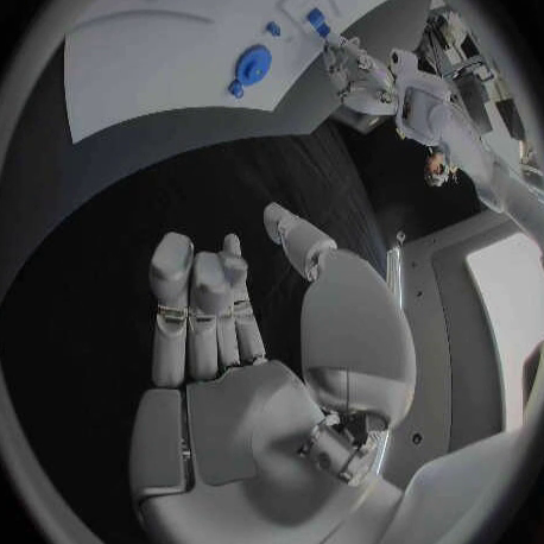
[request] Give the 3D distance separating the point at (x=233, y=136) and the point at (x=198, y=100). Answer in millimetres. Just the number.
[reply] 175
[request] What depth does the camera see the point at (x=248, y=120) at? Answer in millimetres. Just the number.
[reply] 311
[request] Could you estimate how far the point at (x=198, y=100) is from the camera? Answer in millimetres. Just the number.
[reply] 169
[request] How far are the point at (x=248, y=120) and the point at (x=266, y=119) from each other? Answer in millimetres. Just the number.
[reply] 71
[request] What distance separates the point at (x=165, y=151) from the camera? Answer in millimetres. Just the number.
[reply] 211
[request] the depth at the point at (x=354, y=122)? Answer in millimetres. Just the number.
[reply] 1064
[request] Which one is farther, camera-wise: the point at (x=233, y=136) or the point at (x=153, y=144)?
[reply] point at (x=233, y=136)
